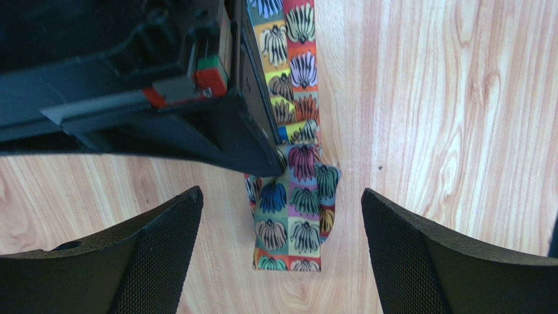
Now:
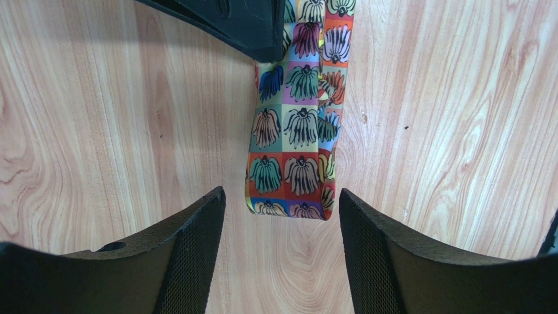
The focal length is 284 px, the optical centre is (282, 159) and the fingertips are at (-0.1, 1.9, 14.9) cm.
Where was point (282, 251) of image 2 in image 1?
[277, 295]
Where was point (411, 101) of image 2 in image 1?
[380, 143]
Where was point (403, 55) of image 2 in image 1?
[364, 101]
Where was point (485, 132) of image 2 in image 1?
[461, 163]
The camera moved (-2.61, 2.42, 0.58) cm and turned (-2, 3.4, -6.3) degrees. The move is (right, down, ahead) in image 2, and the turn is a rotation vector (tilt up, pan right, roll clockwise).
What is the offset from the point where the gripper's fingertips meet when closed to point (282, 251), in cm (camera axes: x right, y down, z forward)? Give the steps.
Same point in image 1: (277, 295)
Lens distortion: small
With the camera's turn undone = (277, 295) rotated by (2, -3.4, 6.3) degrees = (246, 281)
Disparity in x = 246 - 282 = -36 px
Pixels from centre = 246 - 282 = -36 px
Depth = (focal length * move right - pixels from centre * move ahead) / disparity = (284 * (-2.61) - (-36) * 0.58) / (-36) = (-741.24 - (-20.88)) / (-36) = -720.36 / (-36) = 20.0 cm
Right of the camera = (x - centre x) * depth / focal length = (282 - 282) * 20.0 / 284 = 0.0 cm
Down from the camera = (y - centre y) * depth / focal length = (251 - 159) * 20.0 / 284 = 6.5 cm
From the fingertips = (right, down, depth) - fingertips = (0.0, 6.5, 20.0) - (-0.1, 1.9, 14.9) = (0.1, 4.6, 5.1) cm
Would closing now pinch that exact spot? no
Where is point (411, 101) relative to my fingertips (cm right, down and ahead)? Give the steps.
Same point in image 1: (380, 143)
Lens distortion: small
With the camera's turn undone = (380, 143) rotated by (2, -3.4, 6.3) degrees = (363, 143)
Disparity in x = 363 - 411 = -48 px
Pixels from centre = 363 - 282 = 81 px
Depth = (focal length * move right - pixels from centre * move ahead) / disparity = (284 * (-2.61) - 81 * 0.58) / (-48) = (-741.24 - 46.98) / (-48) = -788.22 / (-48) = 16.4 cm
Right of the camera = (x - centre x) * depth / focal length = (411 - 282) * 16.4 / 284 = 7.4 cm
Down from the camera = (y - centre y) * depth / focal length = (101 - 159) * 16.4 / 284 = -3.3 cm
From the fingertips = (right, down, depth) - fingertips = (7.4, -3.3, 16.4) - (-0.1, 1.9, 14.9) = (7.5, -5.2, 1.5) cm
Would closing now pinch that exact spot? no
